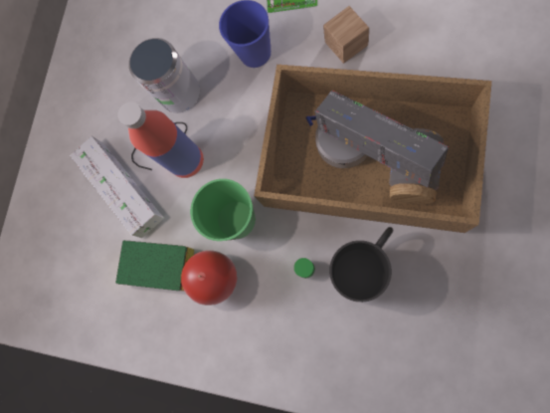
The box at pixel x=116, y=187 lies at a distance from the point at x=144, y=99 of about 0.168 metres.
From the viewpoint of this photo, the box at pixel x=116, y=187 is 0.707 metres away.
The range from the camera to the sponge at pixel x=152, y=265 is 0.669 metres.
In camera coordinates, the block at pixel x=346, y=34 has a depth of 0.678 metres.
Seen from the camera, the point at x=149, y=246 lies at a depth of 0.676 metres.
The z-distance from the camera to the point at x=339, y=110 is 0.608 metres.
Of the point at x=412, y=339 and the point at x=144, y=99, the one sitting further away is the point at x=144, y=99.
